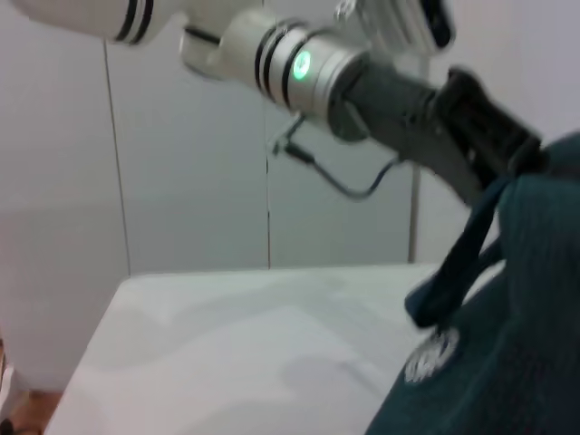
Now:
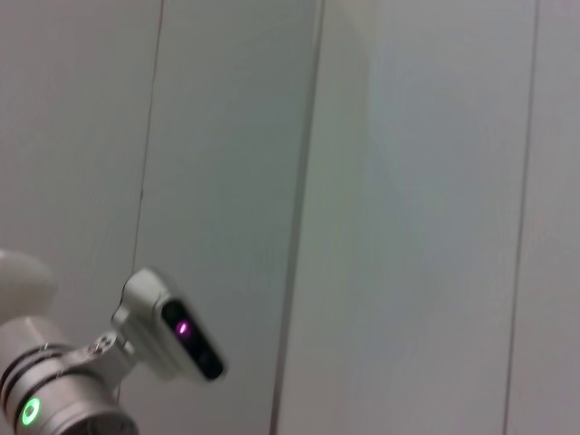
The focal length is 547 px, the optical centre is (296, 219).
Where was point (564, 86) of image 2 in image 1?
out of view
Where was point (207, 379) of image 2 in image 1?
[438, 47]
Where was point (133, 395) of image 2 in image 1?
[284, 180]
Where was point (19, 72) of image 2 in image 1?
out of view
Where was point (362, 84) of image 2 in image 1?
out of view
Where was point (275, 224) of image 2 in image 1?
out of view
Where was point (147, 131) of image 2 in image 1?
out of view
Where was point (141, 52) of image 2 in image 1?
out of view
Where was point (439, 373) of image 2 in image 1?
out of view
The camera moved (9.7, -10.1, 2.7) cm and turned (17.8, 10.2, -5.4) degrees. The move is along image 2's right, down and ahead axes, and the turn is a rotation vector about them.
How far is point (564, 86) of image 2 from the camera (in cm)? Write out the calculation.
In image 1: out of view, so can't triangulate
Depth ≈ 44.5 cm
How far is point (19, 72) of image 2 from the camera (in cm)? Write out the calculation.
In image 1: out of view, so can't triangulate
Depth ≈ 127.2 cm
